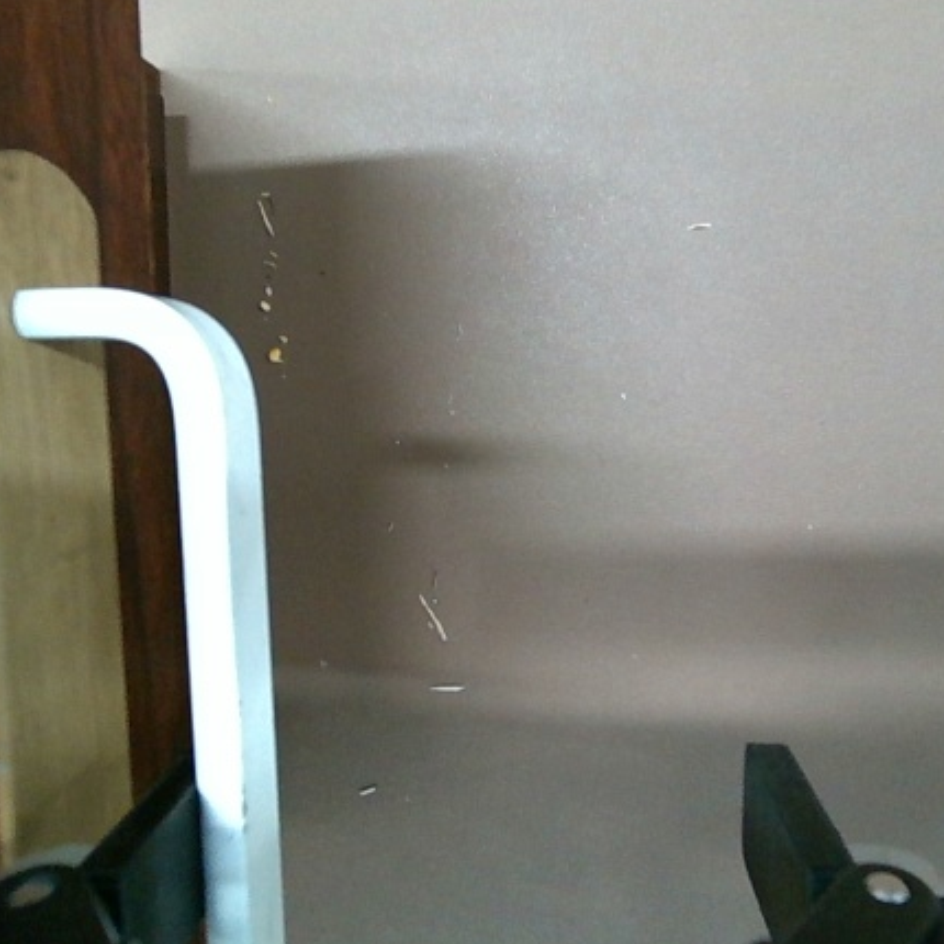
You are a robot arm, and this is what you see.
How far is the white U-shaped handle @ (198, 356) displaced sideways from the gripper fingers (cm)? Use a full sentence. Lining my fingers up with the white U-shaped handle @ (198, 356) takes a sideways move of 4.1cm to the left.
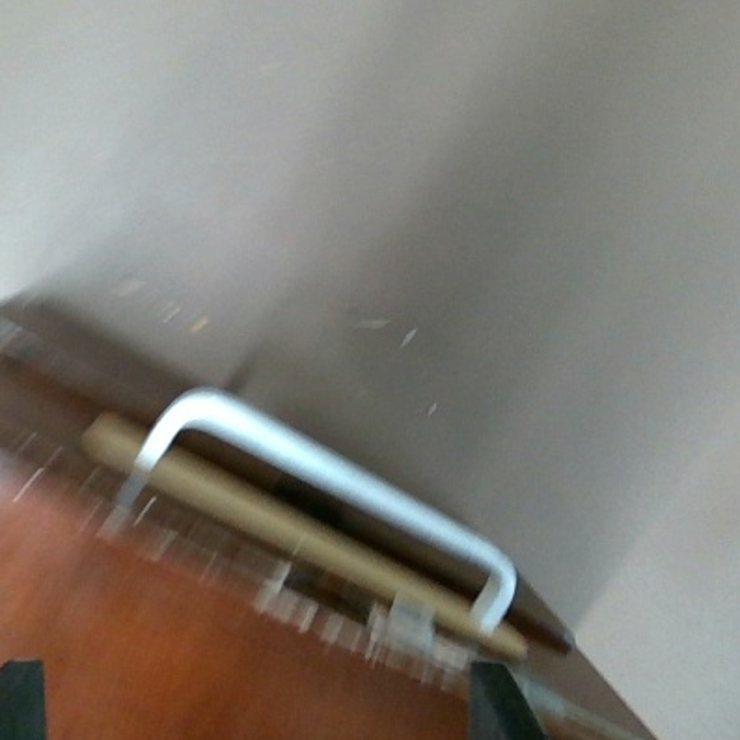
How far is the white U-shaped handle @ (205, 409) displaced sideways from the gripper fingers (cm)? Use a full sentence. Lining my fingers up with the white U-shaped handle @ (205, 409) takes a sideways move of 2.7cm to the left.
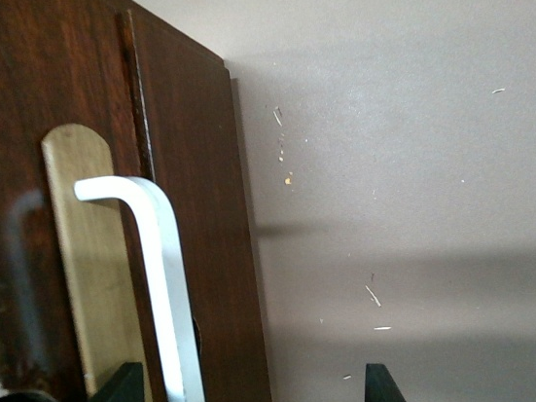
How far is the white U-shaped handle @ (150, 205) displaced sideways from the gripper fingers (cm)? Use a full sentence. Lining my fingers up with the white U-shaped handle @ (150, 205) takes a sideways move of 3.3cm to the left.
